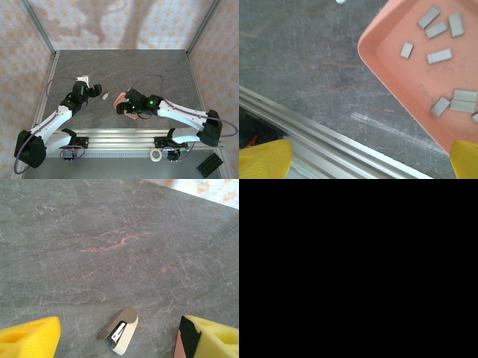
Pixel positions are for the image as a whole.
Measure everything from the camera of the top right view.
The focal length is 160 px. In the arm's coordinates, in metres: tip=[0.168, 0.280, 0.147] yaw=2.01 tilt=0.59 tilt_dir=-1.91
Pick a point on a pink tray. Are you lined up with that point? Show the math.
Pink tray: pixel (401, 87)
Where the gripper would land: (407, 115)
Error right in the image ~ -0.016 m
Error up in the image ~ 0.030 m
Image right, in the arm's axes = (cos(yaw), sin(yaw)) = (cos(2.01), sin(2.01)) = (-0.425, 0.905)
Image up, in the arm's axes = (-sin(yaw), cos(yaw)) = (-0.905, -0.425)
Move = error right * image right + error up * image up = -0.016 * (-0.425, 0.905) + 0.030 * (-0.905, -0.425) = (-0.020, -0.027) m
Target = tip + move = (0.168, 0.280) + (-0.020, -0.027) = (0.148, 0.253) m
Length of the move = sqrt((-0.020)**2 + (-0.027)**2) = 0.034 m
Lined up (within 0.02 m)? 0.034 >= 0.02, so no
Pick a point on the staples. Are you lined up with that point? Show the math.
Staples: pixel (439, 56)
Where the gripper would land: (407, 115)
Error right in the image ~ 0.030 m
Error up in the image ~ 0.069 m
Image right, in the arm's axes = (cos(yaw), sin(yaw)) = (cos(2.01), sin(2.01)) = (-0.425, 0.905)
Image up, in the arm's axes = (-sin(yaw), cos(yaw)) = (-0.905, -0.425)
Move = error right * image right + error up * image up = 0.030 * (-0.425, 0.905) + 0.069 * (-0.905, -0.425) = (-0.075, -0.002) m
Target = tip + move = (0.168, 0.280) + (-0.075, -0.002) = (0.093, 0.278) m
Length of the move = sqrt((-0.075)**2 + (-0.002)**2) = 0.075 m
Lined up (within 0.02 m)? 0.075 >= 0.02, so no
